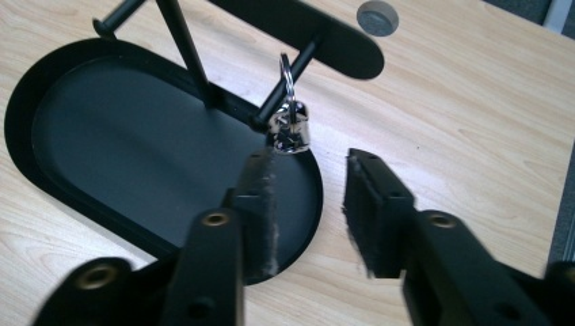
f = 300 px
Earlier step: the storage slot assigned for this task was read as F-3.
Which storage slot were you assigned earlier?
I was assigned storage slot F-3.
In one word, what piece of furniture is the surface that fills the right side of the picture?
Table
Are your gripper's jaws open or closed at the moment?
Open
So how far is the surface at <125, 208> from the black stand @ <299, 27>?
around 24.0 centimeters
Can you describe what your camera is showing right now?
My open gripper is above a light wooden table, near a black stand with a rounded tray base and a small shiny metal item with a ring hanging from one of its arms.
Camera-to-black stand @ <299, 27> range?
around 10.8 centimeters
